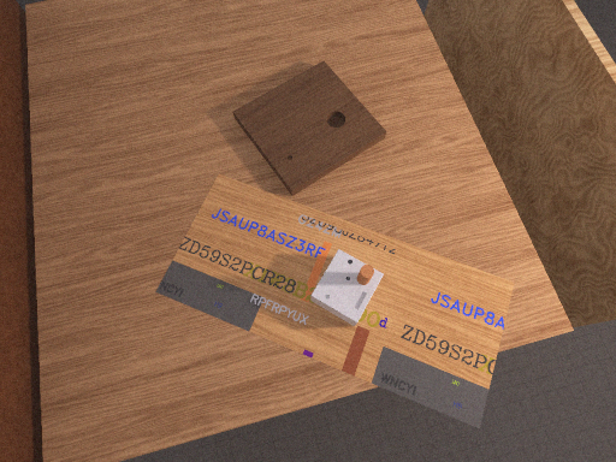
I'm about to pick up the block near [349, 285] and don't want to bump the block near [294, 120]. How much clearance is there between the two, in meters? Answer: 0.136
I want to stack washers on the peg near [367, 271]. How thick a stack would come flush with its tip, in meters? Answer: 0.048
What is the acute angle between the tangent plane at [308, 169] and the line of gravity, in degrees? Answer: 90
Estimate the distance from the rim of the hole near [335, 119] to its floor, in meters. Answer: 0.016
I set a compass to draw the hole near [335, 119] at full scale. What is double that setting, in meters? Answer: 0.036
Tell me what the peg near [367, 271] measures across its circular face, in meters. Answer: 0.020
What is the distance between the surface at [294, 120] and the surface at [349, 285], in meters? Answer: 0.328
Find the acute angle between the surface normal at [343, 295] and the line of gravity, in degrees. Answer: 0
